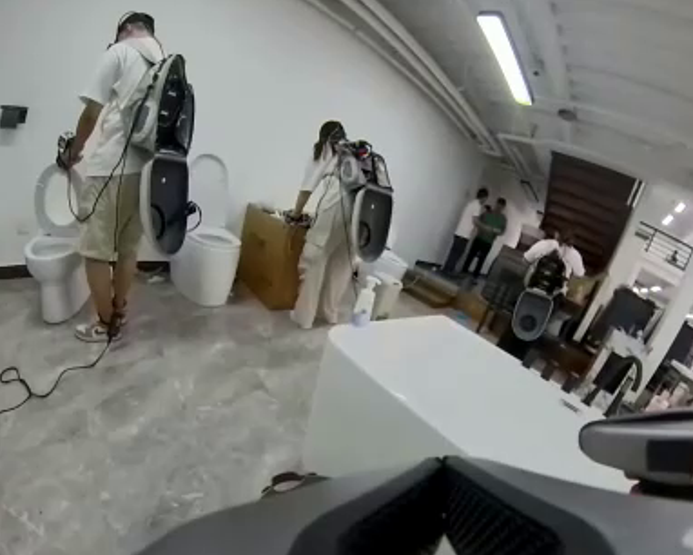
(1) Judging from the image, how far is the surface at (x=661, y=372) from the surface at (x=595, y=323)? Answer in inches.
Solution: 41.2 in
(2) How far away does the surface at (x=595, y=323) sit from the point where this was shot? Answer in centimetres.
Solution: 238.1 cm
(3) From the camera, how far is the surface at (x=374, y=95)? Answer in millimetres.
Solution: 2673 mm
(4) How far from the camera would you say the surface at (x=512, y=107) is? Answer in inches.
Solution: 109.7 in
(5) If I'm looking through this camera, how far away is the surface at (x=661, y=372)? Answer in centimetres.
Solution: 164.0 cm
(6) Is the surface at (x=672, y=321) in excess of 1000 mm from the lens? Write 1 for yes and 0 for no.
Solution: 1
